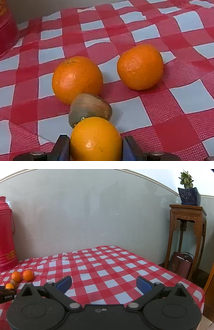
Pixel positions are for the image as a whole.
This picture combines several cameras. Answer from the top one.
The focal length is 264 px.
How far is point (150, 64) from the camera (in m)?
0.21
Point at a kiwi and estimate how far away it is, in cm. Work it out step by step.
Position in the image: (90, 109)
Edge pixels: (69, 112), (109, 104)
Size in the image = √((109 - 69)² + (112 - 104)²) = 41 px
Real size ≈ 2.8 cm
Depth = focal length · real size / size in the image = 264 · 2.8 / 41 = 18.0 cm
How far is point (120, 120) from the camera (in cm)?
19.7
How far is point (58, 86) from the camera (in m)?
0.21
